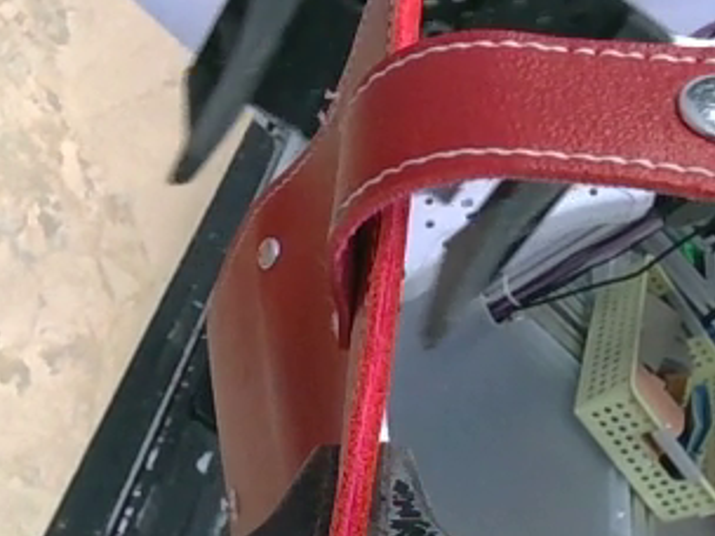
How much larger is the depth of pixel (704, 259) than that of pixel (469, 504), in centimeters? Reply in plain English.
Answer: That's about 74.2 centimetres.
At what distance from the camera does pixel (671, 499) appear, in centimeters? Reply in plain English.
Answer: It's roughly 102.4 centimetres from the lens.
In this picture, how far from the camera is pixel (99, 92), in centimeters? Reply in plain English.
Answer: The depth is 75.2 centimetres.
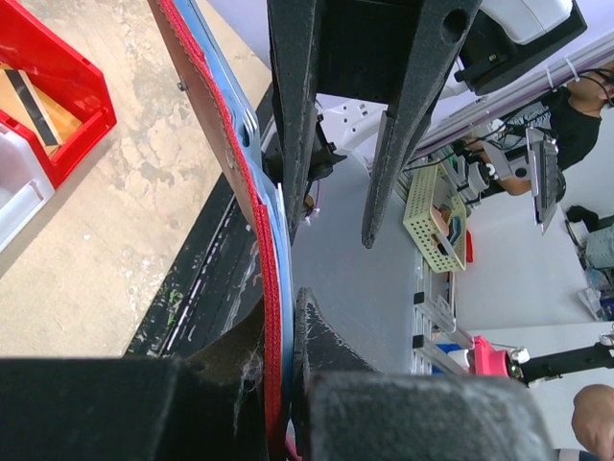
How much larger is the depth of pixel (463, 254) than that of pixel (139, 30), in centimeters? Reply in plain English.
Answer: That's about 47.1 centimetres.
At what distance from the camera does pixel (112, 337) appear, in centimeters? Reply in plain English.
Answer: It's roughly 38.7 centimetres from the lens.
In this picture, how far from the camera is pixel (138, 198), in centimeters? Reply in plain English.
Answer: The depth is 45.9 centimetres.
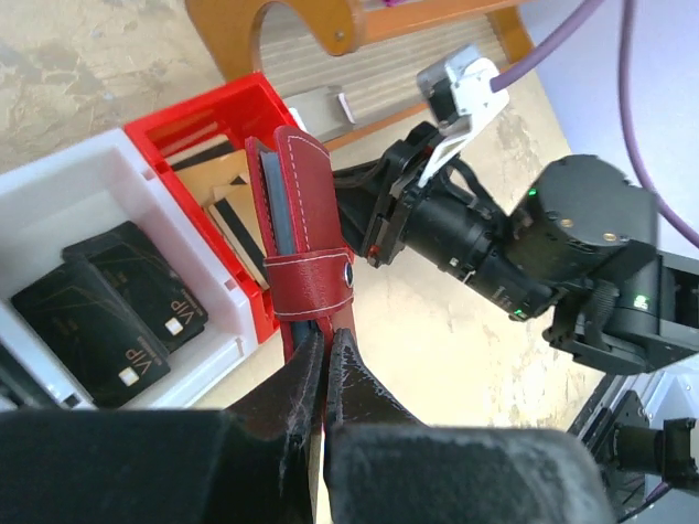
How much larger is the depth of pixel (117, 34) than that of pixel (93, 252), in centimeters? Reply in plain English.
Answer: That's about 6.7 centimetres.
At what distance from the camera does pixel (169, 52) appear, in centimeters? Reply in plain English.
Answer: It's roughly 38.5 centimetres from the lens.
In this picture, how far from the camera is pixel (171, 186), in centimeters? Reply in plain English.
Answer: The depth is 28.3 centimetres.
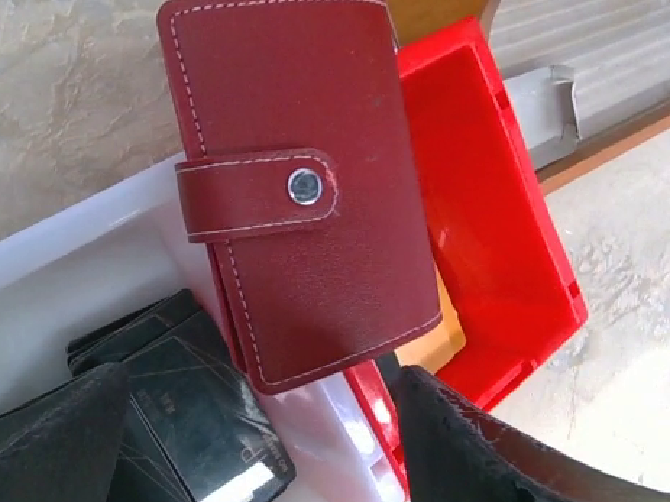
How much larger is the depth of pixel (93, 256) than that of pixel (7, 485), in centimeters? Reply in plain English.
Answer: That's about 13.9 centimetres.
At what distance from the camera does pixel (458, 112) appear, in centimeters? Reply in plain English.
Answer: It's roughly 24.2 centimetres from the lens.
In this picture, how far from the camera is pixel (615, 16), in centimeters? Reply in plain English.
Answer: The depth is 41.3 centimetres.
